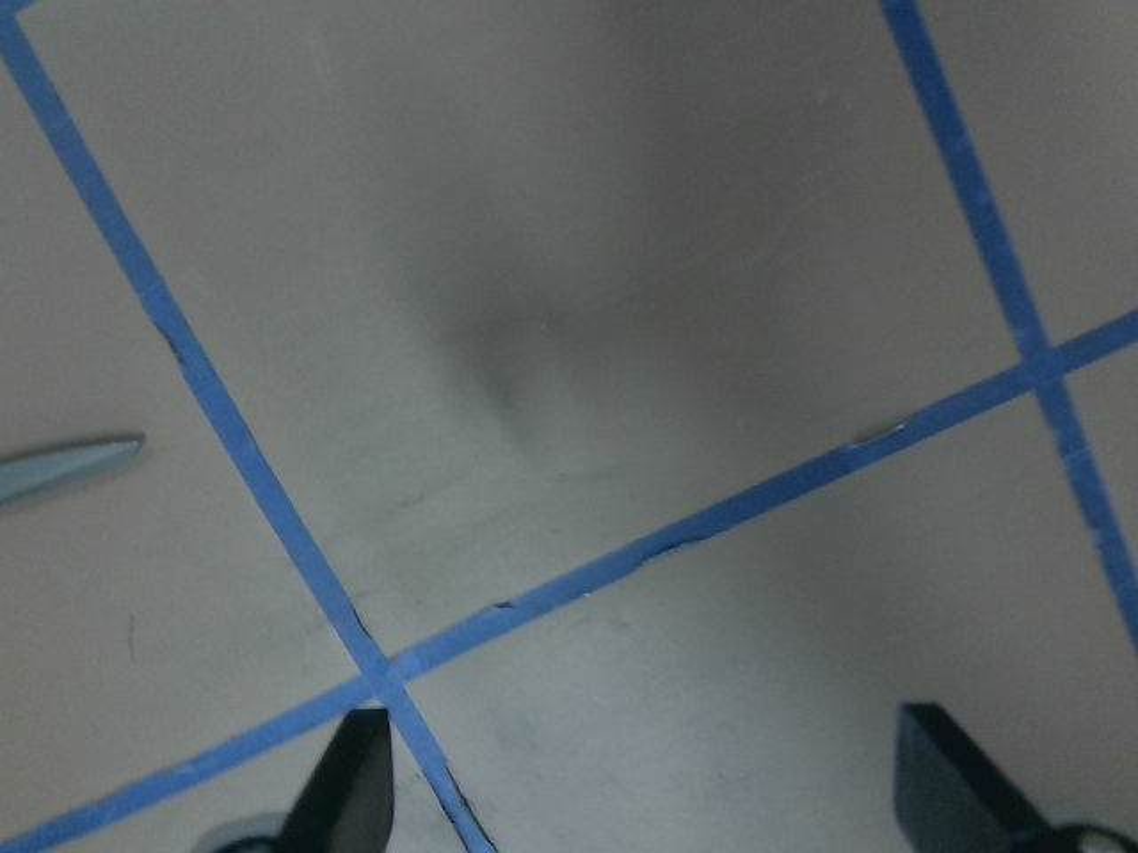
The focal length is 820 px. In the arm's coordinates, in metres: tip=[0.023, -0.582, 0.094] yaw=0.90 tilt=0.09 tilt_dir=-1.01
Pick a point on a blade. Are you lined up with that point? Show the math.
Blade: at (29, 475)
Spot straight below the gripper: (622, 559)
Error right in the picture: about -0.180 m
Error up in the picture: about 0.028 m
Picture right, in the arm's axes = (cos(yaw), sin(yaw)) = (cos(0.90), sin(0.90)) = (0.622, 0.783)
Picture up, in the arm's axes = (-sin(yaw), cos(yaw)) = (-0.783, 0.622)
Move = error right * picture right + error up * picture up = -0.180 * (0.622, 0.783) + 0.028 * (-0.783, 0.622) = (-0.134, -0.124) m
Goal = tip + move = (0.023, -0.582) + (-0.134, -0.124) = (-0.111, -0.706) m
Distance to move = sqrt((-0.134)^2 + (-0.124)^2) = 0.183 m
Lined up (within 0.02 m)? 0.183 >= 0.02, so no
